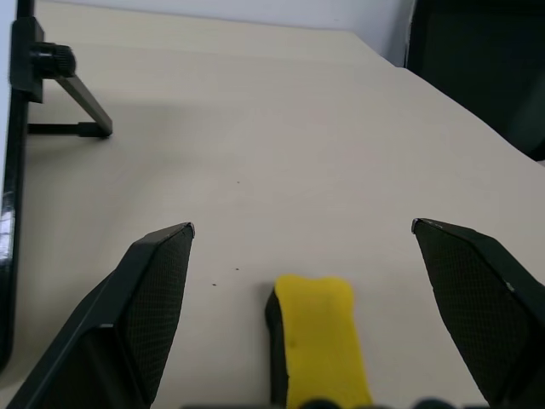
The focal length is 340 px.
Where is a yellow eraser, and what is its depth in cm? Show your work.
Position in the image: (320, 342)
Edges: (270, 345), (359, 339)
Span in the image = sqrt((359 - 270)^2 + (345 - 339)^2) = 89 px
Real span: about 3.6 cm
Depth = focal length * real span / span in the image = 340 * 3.6 / 89 = 13.8 cm
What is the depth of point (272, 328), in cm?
14.7
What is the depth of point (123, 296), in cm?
6.2
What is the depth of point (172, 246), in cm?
8.5
